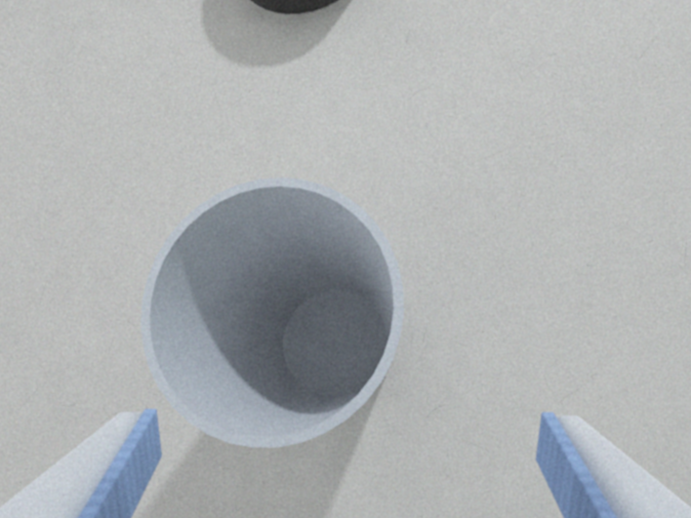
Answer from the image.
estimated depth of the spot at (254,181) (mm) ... 182
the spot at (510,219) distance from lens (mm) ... 278
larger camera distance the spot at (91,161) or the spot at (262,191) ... spot at (91,161)
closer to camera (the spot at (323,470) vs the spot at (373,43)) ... spot at (323,470)
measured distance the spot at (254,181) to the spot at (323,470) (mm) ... 150
